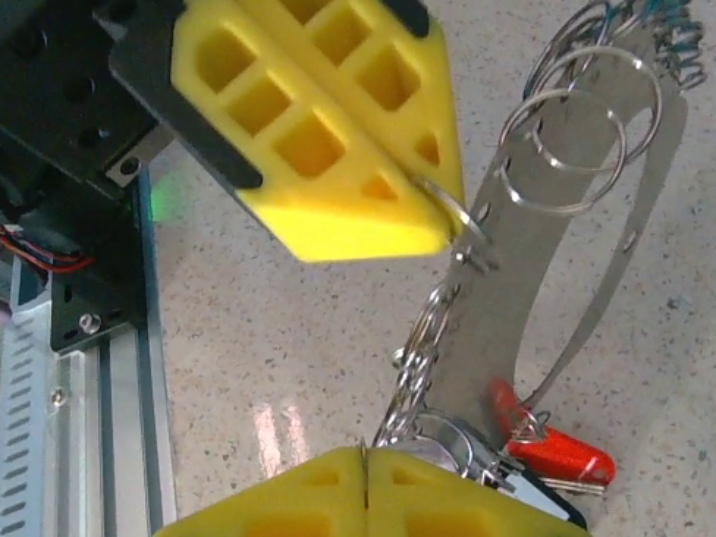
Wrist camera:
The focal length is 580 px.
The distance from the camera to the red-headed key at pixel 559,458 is 10.0 inches.
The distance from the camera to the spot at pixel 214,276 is 15.0 inches.
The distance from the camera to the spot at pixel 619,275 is 11.4 inches.
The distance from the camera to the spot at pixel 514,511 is 2.7 inches.
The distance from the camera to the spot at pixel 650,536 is 9.4 inches.
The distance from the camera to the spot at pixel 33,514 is 13.4 inches.
